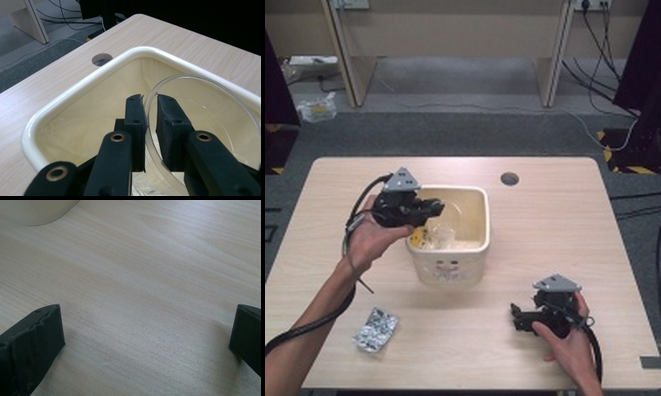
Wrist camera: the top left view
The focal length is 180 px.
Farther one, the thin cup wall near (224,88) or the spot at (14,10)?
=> The spot at (14,10).
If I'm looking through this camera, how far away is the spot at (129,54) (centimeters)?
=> 18.7 centimeters.
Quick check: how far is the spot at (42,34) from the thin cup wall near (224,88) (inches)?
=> 67.2 inches.
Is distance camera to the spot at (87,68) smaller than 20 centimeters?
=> No.
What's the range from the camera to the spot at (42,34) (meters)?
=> 1.543 meters.
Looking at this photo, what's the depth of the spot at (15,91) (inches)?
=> 14.2 inches.
